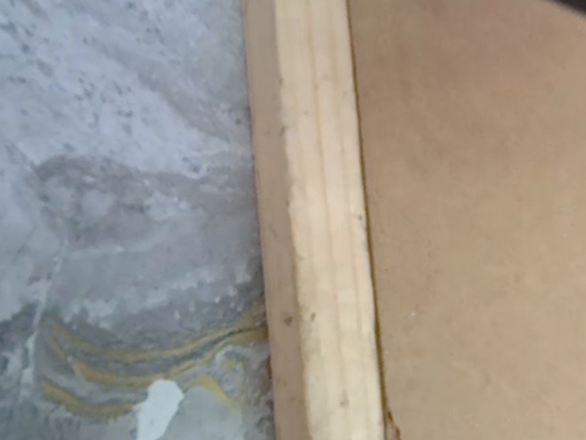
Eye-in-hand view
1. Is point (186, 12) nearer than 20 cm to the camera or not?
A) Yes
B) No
A
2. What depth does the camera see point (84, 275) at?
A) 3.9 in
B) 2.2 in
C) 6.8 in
A
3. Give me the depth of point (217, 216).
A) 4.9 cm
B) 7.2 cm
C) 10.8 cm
C
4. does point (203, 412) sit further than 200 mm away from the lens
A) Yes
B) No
B
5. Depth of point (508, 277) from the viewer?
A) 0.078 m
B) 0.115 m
B
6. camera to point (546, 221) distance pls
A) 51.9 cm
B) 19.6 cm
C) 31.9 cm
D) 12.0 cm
D
